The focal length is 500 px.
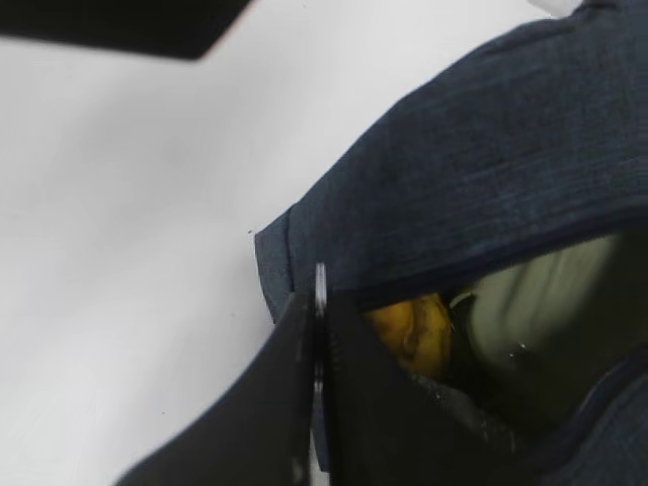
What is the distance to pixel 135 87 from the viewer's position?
0.341 m

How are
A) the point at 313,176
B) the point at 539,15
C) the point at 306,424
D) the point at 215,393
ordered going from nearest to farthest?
the point at 306,424
the point at 215,393
the point at 313,176
the point at 539,15

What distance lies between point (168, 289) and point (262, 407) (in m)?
0.223

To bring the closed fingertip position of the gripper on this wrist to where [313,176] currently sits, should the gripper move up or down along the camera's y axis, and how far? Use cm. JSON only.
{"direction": "up", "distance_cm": 5.8}

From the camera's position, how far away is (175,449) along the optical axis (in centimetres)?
6.3

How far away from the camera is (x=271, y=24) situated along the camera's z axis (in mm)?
394

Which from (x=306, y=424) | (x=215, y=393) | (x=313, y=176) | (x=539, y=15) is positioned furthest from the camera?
(x=539, y=15)

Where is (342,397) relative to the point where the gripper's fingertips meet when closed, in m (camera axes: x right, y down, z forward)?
(0.004, 0.002, -0.043)

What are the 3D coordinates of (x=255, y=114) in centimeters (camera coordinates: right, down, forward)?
(-5.0, -7.7, 34.9)

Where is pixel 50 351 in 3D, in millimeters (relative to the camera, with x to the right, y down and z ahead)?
(-140, 65, 254)

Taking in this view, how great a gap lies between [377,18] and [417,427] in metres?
0.408

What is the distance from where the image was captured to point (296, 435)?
66 millimetres

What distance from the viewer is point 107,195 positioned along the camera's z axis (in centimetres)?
30.0

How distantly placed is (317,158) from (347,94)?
6.6cm

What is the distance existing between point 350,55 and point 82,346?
0.281 m

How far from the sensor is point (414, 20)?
429 mm

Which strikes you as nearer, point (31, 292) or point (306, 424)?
point (306, 424)

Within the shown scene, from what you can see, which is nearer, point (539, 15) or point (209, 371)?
point (209, 371)

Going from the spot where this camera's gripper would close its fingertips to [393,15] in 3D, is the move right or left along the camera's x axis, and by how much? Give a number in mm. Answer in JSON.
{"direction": "right", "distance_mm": 58}

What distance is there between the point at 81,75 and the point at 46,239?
4.83 inches

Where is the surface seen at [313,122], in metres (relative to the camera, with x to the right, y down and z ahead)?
(-0.009, -0.074, 0.356)

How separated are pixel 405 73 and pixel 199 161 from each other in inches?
7.13

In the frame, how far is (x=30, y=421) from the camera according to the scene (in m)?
0.239

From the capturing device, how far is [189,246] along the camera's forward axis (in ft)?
0.966

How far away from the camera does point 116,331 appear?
0.869 ft

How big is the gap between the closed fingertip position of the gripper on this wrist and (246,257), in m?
0.183

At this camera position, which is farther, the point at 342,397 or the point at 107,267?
the point at 107,267
